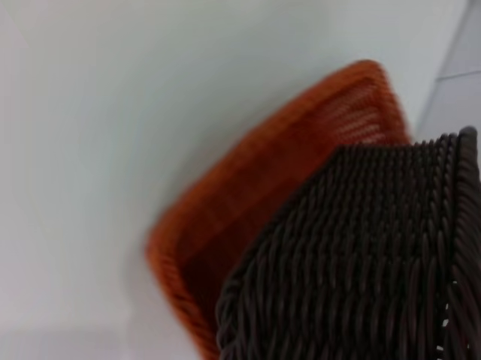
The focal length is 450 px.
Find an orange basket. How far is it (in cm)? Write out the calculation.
Location: (248, 202)
Endpoints: (172, 307), (382, 68)
Apparent size = sqrt((382 - 172)^2 + (307 - 68)^2) = 318 px
Physical size: about 30.3 cm
Depth = focal length * physical size / apparent size = 450 * 30.3 / 318 = 42.9 cm
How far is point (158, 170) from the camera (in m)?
0.385
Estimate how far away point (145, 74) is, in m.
0.377
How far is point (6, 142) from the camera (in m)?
0.314
